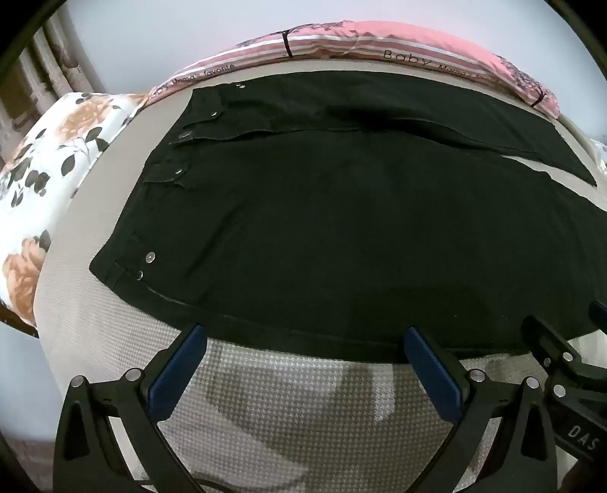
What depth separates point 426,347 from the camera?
3.32 inches

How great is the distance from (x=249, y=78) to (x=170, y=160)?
0.255m

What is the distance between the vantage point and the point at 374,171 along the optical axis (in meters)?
0.174

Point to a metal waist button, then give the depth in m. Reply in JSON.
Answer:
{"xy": [184, 134], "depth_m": 0.232}

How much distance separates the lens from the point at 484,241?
0.136 metres

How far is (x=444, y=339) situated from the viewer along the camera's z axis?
0.113 meters

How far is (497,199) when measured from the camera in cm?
15.1

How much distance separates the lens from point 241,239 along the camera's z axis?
0.520 ft

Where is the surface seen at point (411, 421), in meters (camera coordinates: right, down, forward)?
(0.060, 0.093, 0.097)

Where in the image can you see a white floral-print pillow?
(46, 171)

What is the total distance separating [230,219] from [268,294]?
67 mm

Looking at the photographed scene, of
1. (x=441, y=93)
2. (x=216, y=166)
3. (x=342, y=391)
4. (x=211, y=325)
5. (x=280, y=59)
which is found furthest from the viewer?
(x=280, y=59)

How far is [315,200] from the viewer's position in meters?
0.167

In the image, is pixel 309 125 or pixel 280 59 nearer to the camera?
pixel 309 125

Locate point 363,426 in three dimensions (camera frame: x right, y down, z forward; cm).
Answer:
(3.3, 9.4, 10.1)

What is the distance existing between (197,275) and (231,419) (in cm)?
9.8

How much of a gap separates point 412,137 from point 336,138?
0.255ft

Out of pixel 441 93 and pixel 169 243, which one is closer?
pixel 169 243

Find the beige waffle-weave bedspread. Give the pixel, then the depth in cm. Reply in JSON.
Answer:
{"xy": [295, 409], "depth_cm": 11.0}

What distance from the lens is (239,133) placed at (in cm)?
21.6
